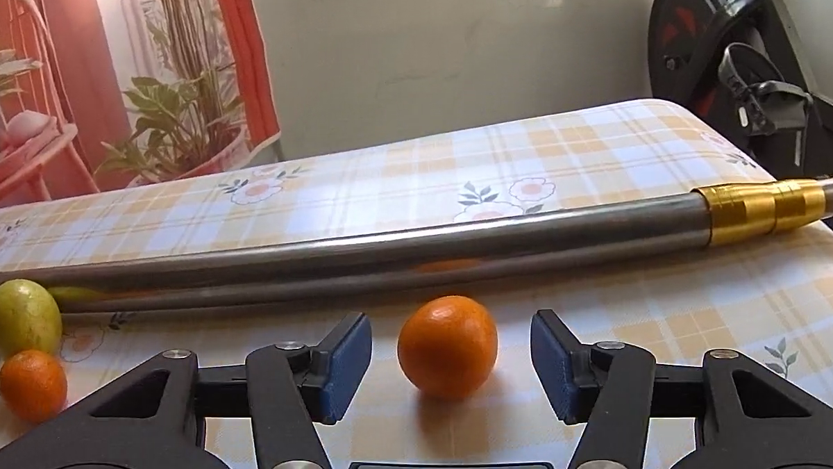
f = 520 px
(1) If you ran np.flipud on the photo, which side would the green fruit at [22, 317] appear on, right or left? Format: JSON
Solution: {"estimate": "left"}
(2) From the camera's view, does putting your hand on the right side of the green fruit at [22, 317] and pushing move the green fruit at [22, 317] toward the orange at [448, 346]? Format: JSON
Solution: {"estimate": "no"}
